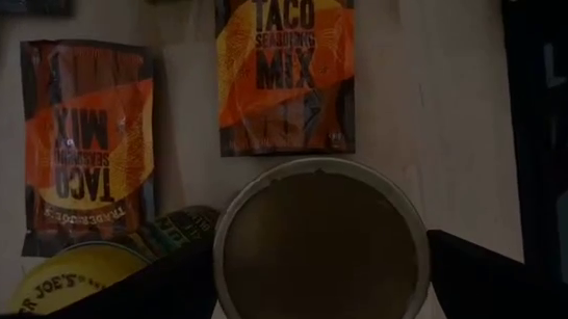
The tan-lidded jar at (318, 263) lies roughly 0.5 in from the fingertips.
